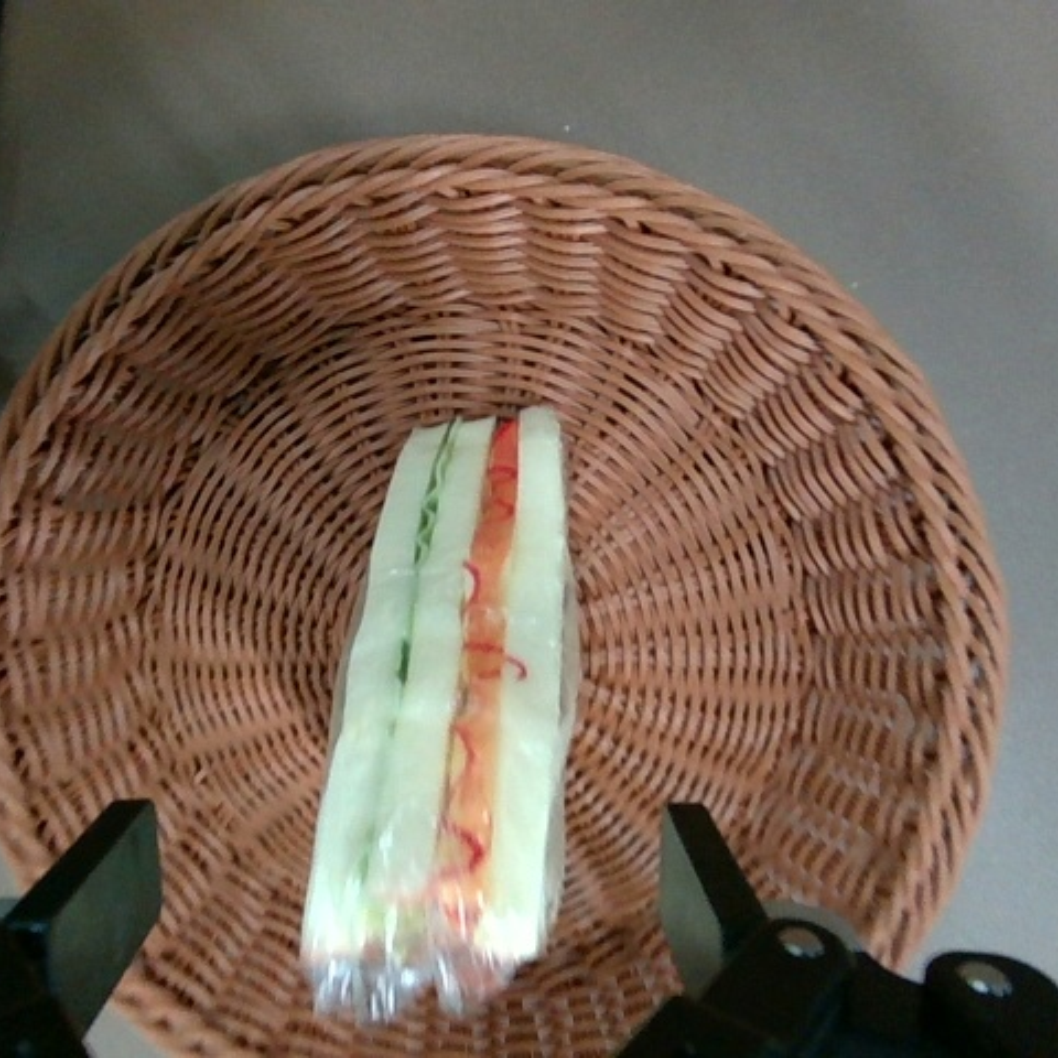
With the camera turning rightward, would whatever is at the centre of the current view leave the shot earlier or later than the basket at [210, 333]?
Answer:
Later
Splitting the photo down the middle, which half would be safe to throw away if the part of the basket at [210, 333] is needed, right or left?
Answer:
Right
